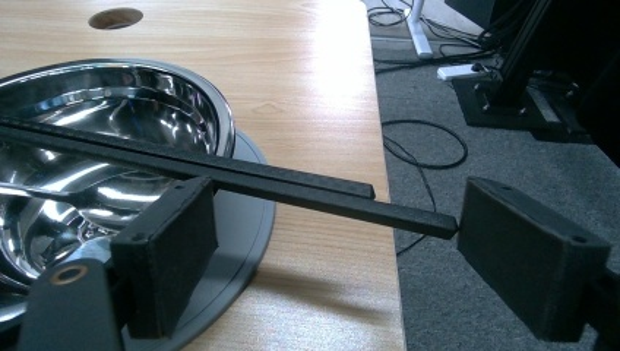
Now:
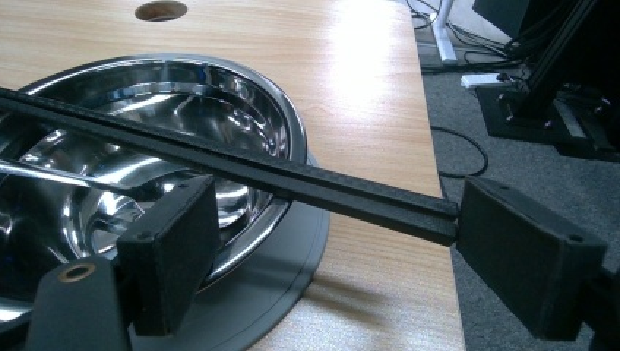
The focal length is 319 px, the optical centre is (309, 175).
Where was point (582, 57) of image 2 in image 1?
[549, 44]
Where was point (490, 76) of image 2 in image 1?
[465, 67]
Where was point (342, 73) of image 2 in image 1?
[296, 70]
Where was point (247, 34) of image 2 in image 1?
[202, 37]
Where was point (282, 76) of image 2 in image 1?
[236, 77]
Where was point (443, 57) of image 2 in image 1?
[419, 51]
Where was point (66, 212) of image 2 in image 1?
[0, 222]
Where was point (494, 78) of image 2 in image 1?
[470, 69]
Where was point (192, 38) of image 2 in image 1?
[146, 44]
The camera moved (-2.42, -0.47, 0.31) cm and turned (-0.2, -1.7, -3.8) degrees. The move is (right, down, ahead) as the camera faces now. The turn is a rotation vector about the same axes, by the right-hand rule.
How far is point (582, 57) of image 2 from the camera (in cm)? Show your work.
Same point in image 1: (549, 44)
Lens distortion: small
With the camera's turn undone = (549, 44) rotated by (0.2, 1.7, 3.8) degrees = (573, 57)
Disparity in x = 573 − 582 = -9 px, too small to triangulate
Depth by eye ≈ 101.9 cm
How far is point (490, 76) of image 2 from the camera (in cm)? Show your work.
Same point in image 1: (465, 67)
Lens distortion: small
With the camera's turn undone = (465, 67) rotated by (0.2, 1.7, 3.8) degrees = (484, 75)
Disparity in x = 484 − 490 = -6 px, too small to triangulate
Depth by eye ≈ 138.0 cm
